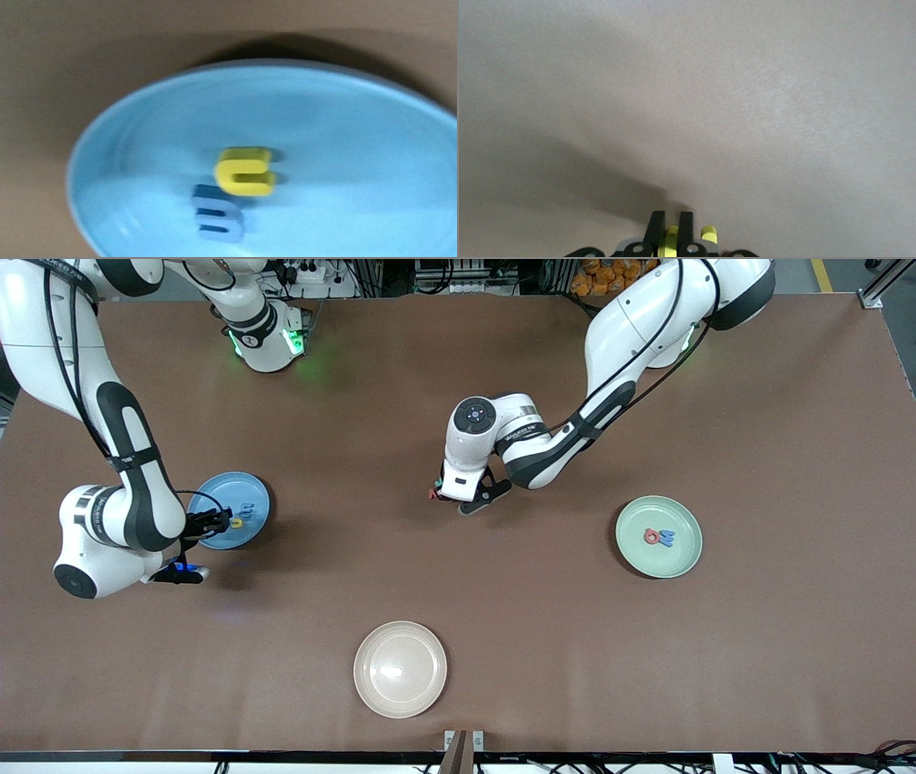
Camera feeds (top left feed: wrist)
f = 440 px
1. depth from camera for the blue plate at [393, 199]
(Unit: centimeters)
19.6
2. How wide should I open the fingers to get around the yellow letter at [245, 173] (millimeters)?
25
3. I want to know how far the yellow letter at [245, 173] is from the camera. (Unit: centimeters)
19.1
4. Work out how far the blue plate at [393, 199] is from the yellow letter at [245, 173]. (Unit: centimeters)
6.7
